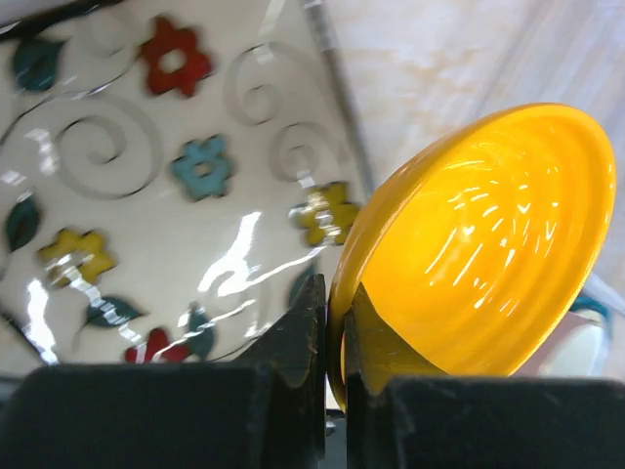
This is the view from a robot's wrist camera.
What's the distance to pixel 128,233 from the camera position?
The depth is 232 millimetres.
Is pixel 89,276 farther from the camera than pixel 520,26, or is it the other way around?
Pixel 520,26 is the more distant one.
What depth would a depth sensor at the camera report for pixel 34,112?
195 millimetres, roughly.
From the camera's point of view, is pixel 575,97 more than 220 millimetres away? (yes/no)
yes
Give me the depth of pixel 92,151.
Maybe 212 millimetres.
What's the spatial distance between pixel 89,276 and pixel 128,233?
30 millimetres or so.
